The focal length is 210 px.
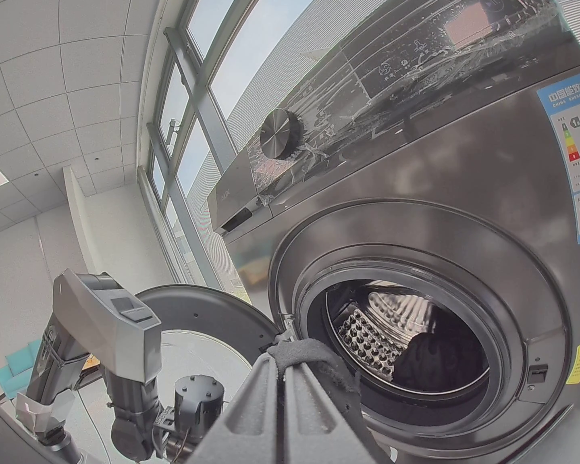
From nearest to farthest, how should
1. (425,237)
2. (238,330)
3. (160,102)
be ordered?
1. (425,237)
2. (238,330)
3. (160,102)

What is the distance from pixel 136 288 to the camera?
3.073 metres

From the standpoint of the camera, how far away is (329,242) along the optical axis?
26.0 centimetres

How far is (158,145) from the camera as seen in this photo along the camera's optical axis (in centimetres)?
249.9

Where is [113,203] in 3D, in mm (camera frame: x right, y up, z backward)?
(-3350, 583, -3197)

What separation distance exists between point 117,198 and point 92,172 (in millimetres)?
760

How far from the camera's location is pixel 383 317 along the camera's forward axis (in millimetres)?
530

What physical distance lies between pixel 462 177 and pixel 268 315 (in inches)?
15.99

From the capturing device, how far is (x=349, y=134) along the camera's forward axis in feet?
0.589

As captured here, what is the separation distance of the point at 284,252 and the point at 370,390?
334 mm

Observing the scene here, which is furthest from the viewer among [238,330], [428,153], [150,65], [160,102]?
[160,102]

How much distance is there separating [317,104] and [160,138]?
10.633ft

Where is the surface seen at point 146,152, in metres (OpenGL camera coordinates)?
(-2.474, 1.416, -3.060)

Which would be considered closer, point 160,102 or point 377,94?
point 377,94

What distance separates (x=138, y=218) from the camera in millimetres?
3430

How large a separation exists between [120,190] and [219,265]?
9.527 feet

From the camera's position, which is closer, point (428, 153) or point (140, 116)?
point (428, 153)

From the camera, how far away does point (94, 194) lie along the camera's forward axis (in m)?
3.048

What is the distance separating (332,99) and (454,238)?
167mm

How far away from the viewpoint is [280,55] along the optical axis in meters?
0.941

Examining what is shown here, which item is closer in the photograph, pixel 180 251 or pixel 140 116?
pixel 140 116

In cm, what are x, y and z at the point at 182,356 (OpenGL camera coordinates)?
(-19.8, -23.4, -32.3)

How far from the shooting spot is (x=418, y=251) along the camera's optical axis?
0.609 feet
